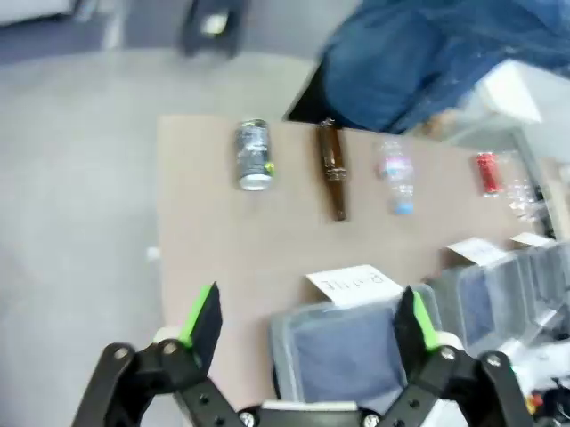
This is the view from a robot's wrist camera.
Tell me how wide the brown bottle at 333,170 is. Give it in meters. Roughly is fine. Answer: 0.04 m or so.
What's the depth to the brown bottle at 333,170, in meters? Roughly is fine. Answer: About 0.57 m from the camera.
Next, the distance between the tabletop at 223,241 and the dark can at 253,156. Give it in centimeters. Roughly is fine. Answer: Close to 14 cm.
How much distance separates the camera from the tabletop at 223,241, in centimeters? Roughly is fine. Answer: 50 cm.
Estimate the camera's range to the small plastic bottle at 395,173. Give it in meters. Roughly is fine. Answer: It's 0.64 m away.
